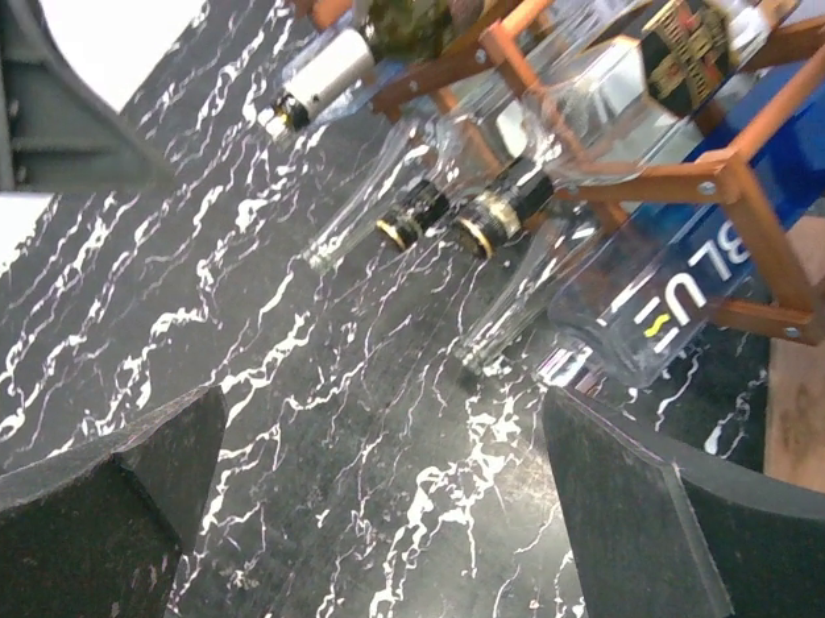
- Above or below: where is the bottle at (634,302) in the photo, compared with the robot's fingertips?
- In the photo, the bottle at (634,302) is above the robot's fingertips.
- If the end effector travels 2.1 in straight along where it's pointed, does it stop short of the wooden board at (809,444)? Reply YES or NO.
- YES
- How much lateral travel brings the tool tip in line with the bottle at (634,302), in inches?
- It comes to 5.6 in right.
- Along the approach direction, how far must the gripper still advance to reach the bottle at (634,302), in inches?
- Close to 5.2 in.
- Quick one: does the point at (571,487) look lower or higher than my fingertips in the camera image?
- In the camera image, the point at (571,487) appears lower than the fingertips.
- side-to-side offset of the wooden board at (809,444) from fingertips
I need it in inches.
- For the wooden board at (809,444): 12.5 in right.
